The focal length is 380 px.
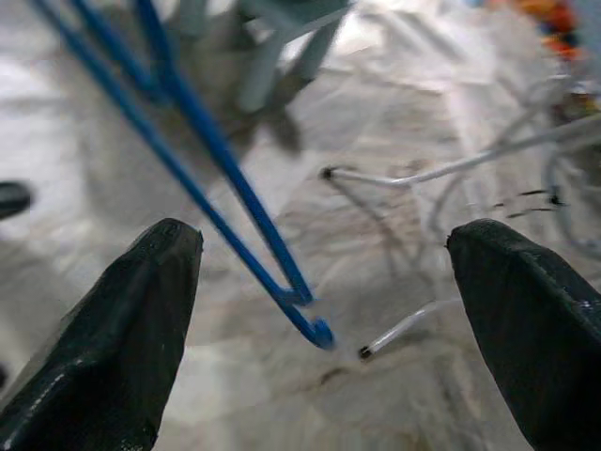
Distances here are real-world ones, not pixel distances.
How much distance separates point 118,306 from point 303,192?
3.169 feet

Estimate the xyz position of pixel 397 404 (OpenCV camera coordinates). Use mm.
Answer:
(248, 464, 956)

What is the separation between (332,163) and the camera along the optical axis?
3.600ft

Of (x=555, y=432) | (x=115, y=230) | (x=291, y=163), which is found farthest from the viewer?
(x=291, y=163)

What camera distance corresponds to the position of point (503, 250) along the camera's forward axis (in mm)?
77

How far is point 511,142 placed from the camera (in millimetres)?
869

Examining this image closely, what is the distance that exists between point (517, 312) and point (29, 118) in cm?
100.5

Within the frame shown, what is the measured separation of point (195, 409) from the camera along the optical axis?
0.794m

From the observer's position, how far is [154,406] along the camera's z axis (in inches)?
2.85

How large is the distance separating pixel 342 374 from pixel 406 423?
0.216m

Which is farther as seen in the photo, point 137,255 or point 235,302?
point 235,302

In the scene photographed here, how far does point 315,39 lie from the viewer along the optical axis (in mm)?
1015

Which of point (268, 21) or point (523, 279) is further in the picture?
point (268, 21)

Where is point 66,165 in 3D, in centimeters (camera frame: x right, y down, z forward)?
(-50.5, -11.9, 81.8)

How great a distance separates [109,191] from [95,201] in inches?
1.45

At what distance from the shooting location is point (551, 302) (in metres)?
0.064

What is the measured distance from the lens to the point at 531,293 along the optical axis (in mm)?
68

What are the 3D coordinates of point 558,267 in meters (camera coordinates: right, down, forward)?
(0.047, 0.008, 0.069)

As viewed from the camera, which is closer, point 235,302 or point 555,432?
point 555,432

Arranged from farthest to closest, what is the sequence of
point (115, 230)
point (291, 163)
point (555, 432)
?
point (291, 163)
point (115, 230)
point (555, 432)

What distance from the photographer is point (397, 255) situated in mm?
1105

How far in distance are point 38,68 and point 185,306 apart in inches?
40.10

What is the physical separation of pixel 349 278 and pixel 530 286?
3.118 ft
